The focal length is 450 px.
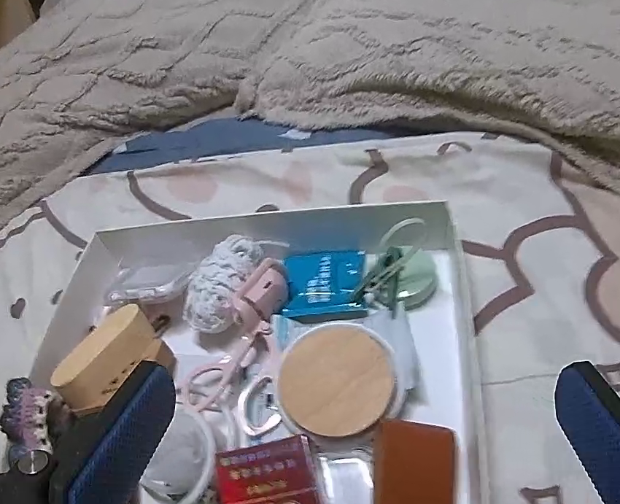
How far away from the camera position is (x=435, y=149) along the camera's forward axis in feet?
1.23

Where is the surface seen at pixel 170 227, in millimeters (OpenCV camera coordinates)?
(-117, -20, 364)

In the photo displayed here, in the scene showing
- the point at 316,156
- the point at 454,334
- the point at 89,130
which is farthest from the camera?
the point at 89,130

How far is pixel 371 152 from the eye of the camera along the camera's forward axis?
1.319 ft

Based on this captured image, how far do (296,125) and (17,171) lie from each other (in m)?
0.37

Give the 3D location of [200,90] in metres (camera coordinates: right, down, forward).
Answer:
(-0.151, -0.214, 0.569)

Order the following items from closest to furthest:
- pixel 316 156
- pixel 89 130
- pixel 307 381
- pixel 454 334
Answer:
pixel 307 381 → pixel 454 334 → pixel 316 156 → pixel 89 130

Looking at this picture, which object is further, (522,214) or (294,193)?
(294,193)

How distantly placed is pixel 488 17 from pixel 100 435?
516 millimetres

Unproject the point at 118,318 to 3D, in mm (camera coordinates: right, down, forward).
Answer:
(-143, 49, 312)

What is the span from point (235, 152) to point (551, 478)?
1.365ft

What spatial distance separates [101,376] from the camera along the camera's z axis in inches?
11.06

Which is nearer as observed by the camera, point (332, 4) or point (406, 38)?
point (406, 38)

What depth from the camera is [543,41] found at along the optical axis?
373 mm

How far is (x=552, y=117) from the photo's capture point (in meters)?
0.34

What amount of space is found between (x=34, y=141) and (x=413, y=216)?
0.48 metres

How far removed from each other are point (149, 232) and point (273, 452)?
224mm

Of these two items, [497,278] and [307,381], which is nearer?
[307,381]

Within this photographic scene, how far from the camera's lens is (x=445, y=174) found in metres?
0.37

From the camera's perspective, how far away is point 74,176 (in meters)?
0.52

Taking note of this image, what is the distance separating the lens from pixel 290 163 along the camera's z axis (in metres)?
0.42

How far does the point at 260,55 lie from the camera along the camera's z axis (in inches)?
22.39

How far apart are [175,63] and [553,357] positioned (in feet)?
1.82
